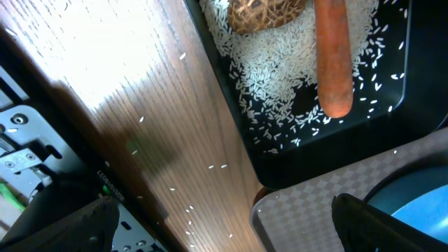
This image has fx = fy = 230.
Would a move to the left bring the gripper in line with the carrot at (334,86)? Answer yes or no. No.
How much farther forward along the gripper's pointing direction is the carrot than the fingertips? Roughly 11.5 cm.
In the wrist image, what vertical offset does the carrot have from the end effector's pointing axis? Up: 1.9 cm.
